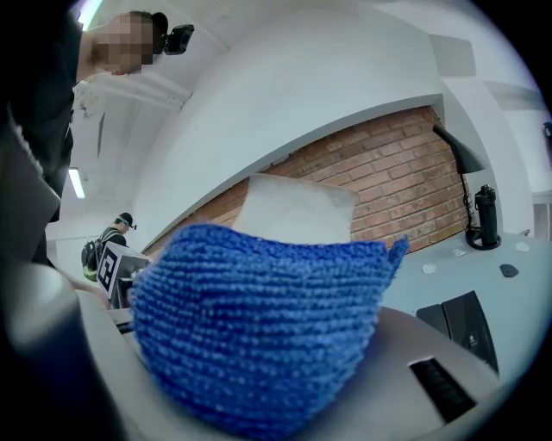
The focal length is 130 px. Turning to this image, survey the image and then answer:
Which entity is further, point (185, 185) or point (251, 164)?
point (185, 185)

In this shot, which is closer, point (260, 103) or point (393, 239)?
point (393, 239)

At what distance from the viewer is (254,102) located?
61.2 cm

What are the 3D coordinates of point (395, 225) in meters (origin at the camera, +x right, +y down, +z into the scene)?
(0.553, 0.029, 0.482)

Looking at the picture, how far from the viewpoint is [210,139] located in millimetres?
755

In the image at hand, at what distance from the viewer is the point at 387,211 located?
1.633 feet

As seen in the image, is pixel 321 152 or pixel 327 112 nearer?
pixel 327 112

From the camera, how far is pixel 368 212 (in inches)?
21.16

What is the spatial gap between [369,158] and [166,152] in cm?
174.1

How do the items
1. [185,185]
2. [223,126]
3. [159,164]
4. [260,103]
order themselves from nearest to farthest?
[260,103]
[223,126]
[185,185]
[159,164]

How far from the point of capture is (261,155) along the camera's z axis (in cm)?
60.3

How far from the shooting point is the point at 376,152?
0.50 metres

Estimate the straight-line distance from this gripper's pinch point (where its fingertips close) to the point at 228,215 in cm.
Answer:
84.4

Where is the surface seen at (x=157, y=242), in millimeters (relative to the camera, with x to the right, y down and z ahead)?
(-1670, 330, 1436)

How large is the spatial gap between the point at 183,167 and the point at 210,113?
47.9 centimetres

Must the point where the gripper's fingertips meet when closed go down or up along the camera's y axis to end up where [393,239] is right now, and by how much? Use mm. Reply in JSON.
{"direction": "down", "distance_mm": 46}

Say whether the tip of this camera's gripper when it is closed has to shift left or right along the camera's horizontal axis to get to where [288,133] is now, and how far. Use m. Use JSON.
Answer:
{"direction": "right", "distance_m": 0.063}

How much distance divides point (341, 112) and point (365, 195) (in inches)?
15.73

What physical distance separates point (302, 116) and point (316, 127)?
0.331ft

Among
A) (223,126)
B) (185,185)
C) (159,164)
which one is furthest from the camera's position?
(159,164)

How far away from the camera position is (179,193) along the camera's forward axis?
2.988 feet

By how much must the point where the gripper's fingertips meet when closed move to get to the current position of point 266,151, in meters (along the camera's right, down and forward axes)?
(-0.045, -0.386, 0.488)

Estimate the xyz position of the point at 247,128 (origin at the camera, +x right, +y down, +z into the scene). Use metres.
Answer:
(-0.165, -0.507, 0.636)

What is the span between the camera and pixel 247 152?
2.083 feet

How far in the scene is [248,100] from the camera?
0.63 metres

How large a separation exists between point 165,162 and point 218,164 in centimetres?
91.9

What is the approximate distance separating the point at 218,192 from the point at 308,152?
1.967ft
